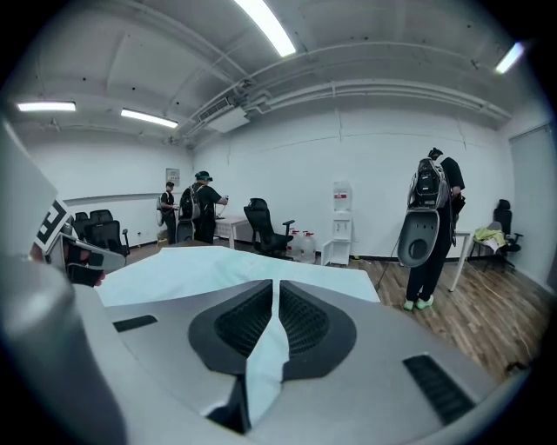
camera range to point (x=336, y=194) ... 1.88 metres
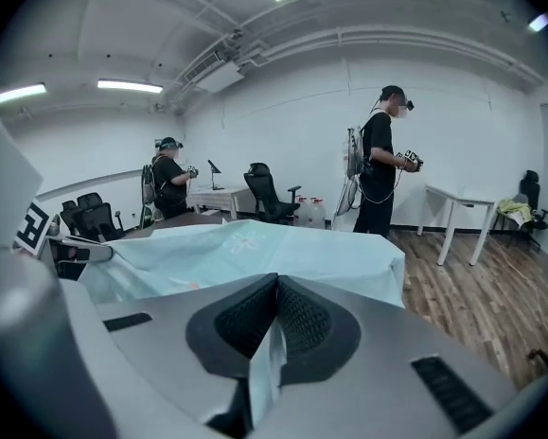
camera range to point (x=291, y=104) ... 1.89 metres
